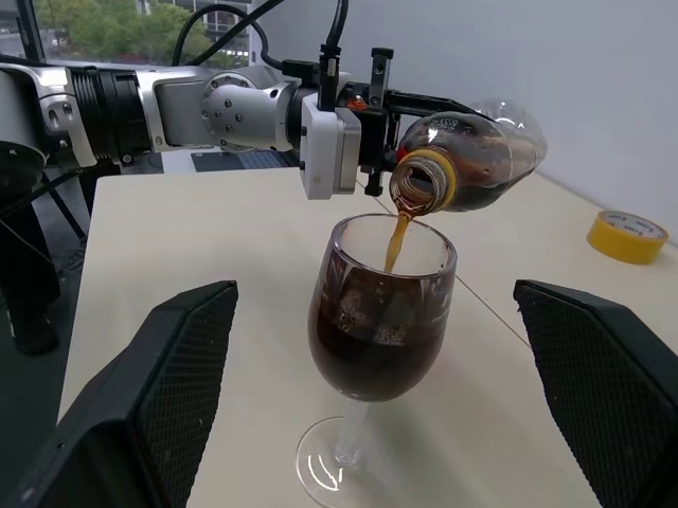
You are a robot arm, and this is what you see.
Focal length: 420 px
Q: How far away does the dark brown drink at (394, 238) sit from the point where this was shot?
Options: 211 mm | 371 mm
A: 211 mm
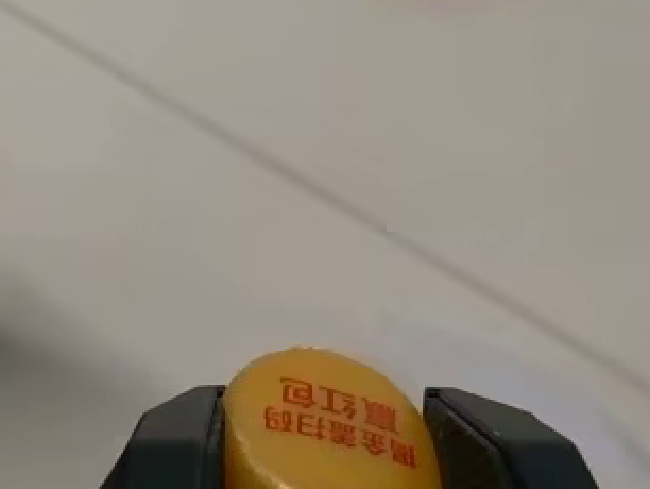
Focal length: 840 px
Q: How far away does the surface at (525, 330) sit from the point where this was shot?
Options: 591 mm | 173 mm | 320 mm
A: 320 mm
